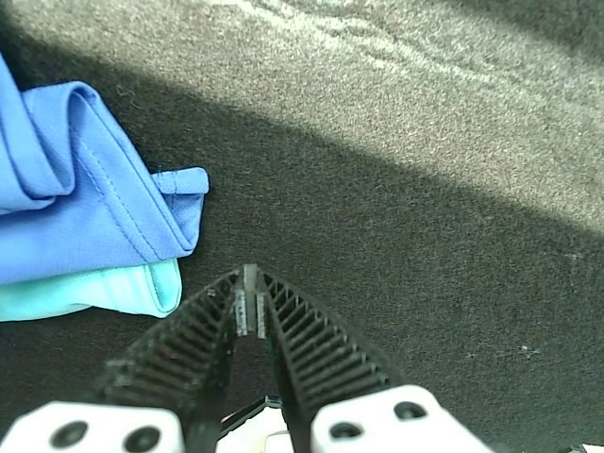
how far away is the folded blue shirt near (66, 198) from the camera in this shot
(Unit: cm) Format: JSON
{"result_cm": 16}
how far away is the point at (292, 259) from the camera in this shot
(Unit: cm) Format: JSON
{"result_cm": 21}
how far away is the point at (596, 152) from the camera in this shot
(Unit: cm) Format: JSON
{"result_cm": 19}
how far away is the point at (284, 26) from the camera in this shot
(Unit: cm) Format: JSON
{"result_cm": 17}
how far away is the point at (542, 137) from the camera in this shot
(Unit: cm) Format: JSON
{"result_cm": 19}
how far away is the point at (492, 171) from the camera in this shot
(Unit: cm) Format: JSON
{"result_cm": 20}
